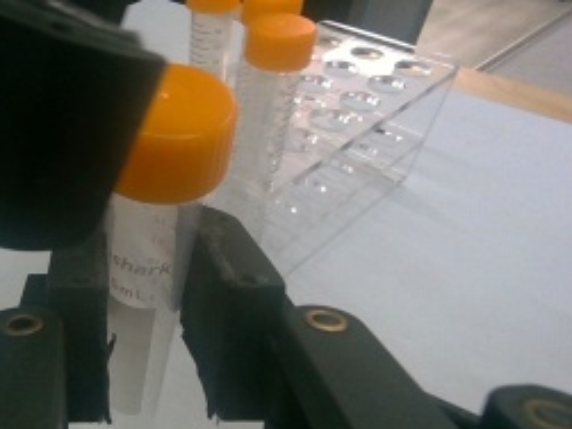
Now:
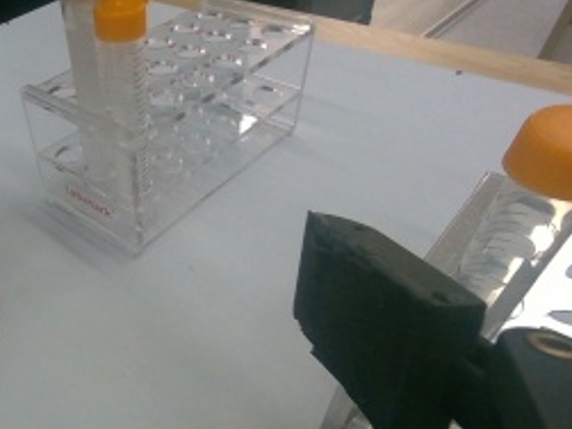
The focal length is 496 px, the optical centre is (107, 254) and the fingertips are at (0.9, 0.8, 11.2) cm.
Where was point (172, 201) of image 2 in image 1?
[278, 257]
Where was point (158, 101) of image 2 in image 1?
[291, 143]
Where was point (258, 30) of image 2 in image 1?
[387, 65]
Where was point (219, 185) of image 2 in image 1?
[327, 240]
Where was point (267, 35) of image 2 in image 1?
[400, 72]
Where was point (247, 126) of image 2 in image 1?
[361, 174]
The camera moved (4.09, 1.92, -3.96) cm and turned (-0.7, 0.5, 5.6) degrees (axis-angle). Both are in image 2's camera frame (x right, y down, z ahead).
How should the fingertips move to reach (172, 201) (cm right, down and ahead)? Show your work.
In image 1: (278, 257)
Lens distortion: small
Without the rotation = (278, 257) rotated by (0.7, -0.5, -5.6) degrees = (272, 235)
Disparity in x = 272 - 172 = 100 px
Pixels from centre = 272 - 107 = 165 px
Depth = (focal length * move right - pixels from centre * move ahead) / disparity = (496 * 4.09 - 165 * (-3.96)) / 100 = (2028.64 - (-653.4)) / 100 = 2682.04 / 100 = 26.8 cm
Right of the camera = (x - centre x) * depth / focal length = (172 - 107) * 26.8 / 496 = 3.5 cm
Down from the camera = (y - centre y) * depth / focal length = (201 - 254) * 26.8 / 496 = -2.9 cm
Offset = (right, down, depth) - fingertips = (3.5, -2.9, 26.8) - (0.9, 0.8, 11.2) = (2.6, -3.7, 15.6) cm
Between the fingers? no
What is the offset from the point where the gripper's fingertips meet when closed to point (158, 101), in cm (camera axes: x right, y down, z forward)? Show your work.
In image 1: (291, 143)
Lens distortion: small
Without the rotation = (291, 143) rotated by (0.7, -0.5, -5.6) degrees = (275, 120)
Disparity in x = 275 - 158 = 117 px
Pixels from centre = 275 - 107 = 168 px
Depth = (focal length * move right - pixels from centre * move ahead) / disparity = (496 * 4.09 - 168 * (-3.96)) / 117 = (2028.64 - (-665.28)) / 117 = 2693.92 / 117 = 23.0 cm
Right of the camera = (x - centre x) * depth / focal length = (158 - 107) * 23.0 / 496 = 2.4 cm
Down from the camera = (y - centre y) * depth / focal length = (101 - 254) * 23.0 / 496 = -7.1 cm
Offset = (right, down, depth) - fingertips = (2.4, -7.1, 23.0) - (0.9, 0.8, 11.2) = (1.5, -7.9, 11.8) cm
Between the fingers? no
